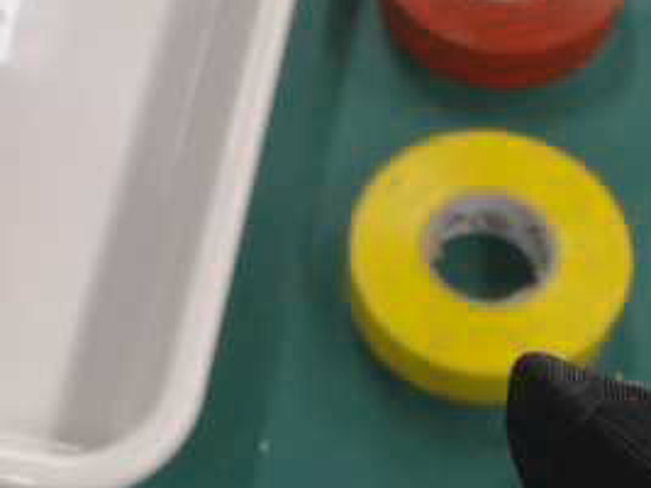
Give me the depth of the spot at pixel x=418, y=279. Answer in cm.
That's 41.0 cm.
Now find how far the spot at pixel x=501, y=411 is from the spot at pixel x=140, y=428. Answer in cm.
About 10.4 cm, straight-line.
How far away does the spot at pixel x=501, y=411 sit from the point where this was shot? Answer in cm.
Approximately 41.2 cm.
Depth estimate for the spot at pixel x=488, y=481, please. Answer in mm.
That's 402 mm.
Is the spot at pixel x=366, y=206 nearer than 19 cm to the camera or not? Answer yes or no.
No
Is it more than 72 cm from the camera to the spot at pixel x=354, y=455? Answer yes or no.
No
